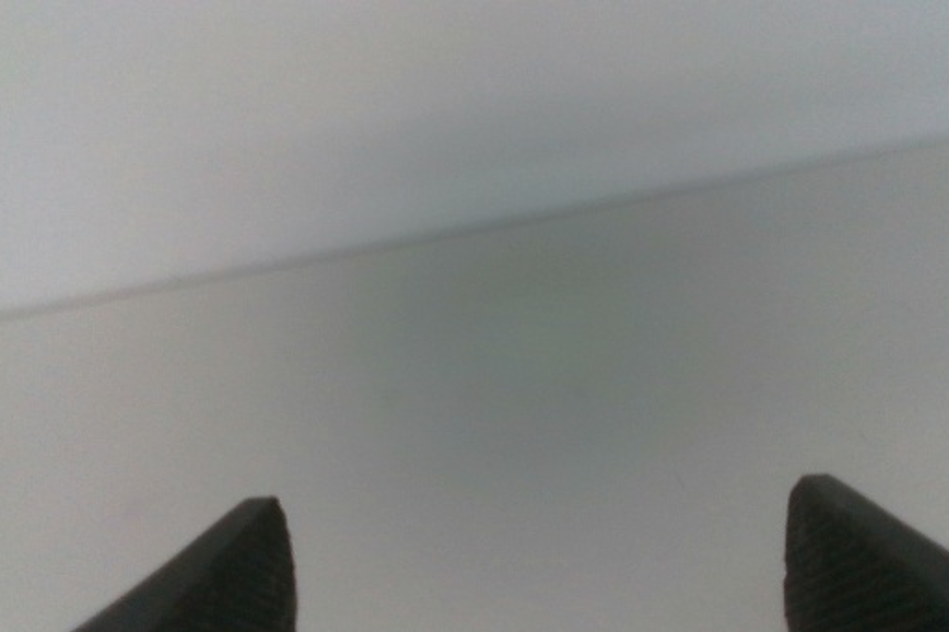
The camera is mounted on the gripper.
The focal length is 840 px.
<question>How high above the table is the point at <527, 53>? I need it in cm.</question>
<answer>12.7 cm</answer>
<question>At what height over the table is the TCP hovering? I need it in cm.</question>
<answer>31.4 cm</answer>
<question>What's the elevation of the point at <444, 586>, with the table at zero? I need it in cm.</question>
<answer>0.0 cm</answer>
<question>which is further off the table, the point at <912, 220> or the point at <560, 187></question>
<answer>the point at <560, 187></answer>
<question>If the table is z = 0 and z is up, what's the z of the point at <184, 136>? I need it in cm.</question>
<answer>10.5 cm</answer>
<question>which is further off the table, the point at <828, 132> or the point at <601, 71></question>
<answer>the point at <601, 71></answer>
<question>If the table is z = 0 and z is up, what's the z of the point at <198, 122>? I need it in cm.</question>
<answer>11.2 cm</answer>
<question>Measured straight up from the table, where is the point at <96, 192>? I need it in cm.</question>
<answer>7.8 cm</answer>
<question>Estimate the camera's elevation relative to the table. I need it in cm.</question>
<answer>42.6 cm</answer>
